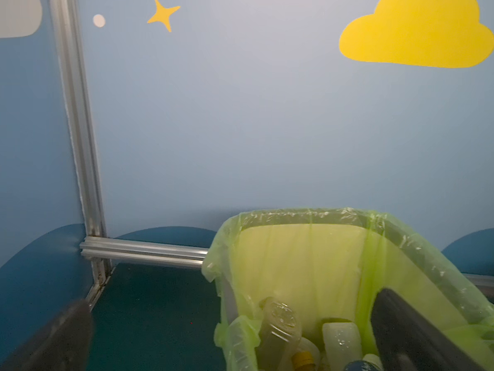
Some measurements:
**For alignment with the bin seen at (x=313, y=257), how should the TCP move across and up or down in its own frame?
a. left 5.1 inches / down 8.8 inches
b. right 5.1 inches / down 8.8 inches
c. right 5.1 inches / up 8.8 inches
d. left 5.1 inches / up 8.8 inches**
b. right 5.1 inches / down 8.8 inches

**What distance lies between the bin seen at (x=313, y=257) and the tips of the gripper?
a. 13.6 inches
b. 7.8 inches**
a. 13.6 inches

